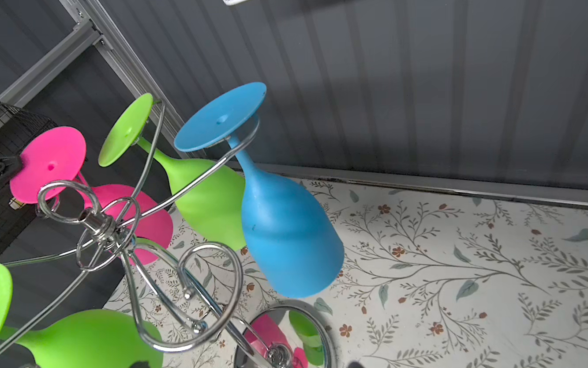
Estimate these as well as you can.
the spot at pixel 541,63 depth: 14.6 inches
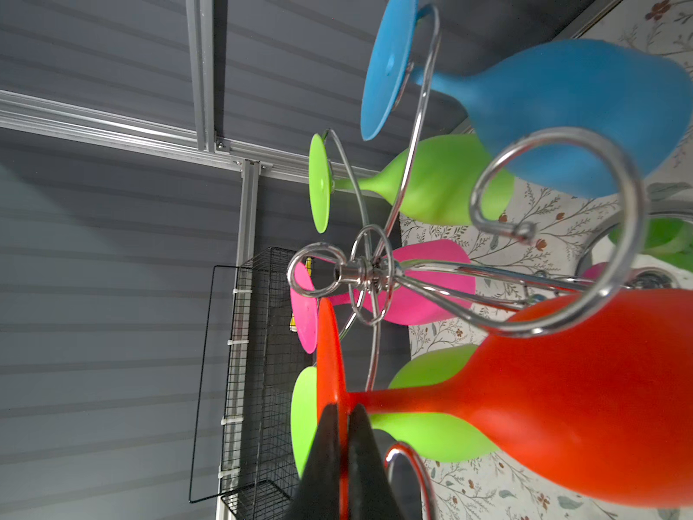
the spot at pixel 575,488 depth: 4.2 inches
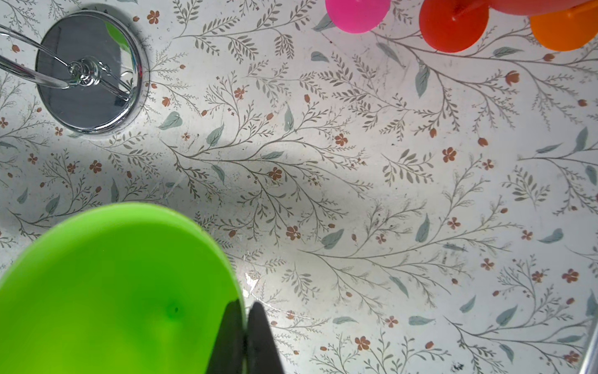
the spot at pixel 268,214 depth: 14.5 inches
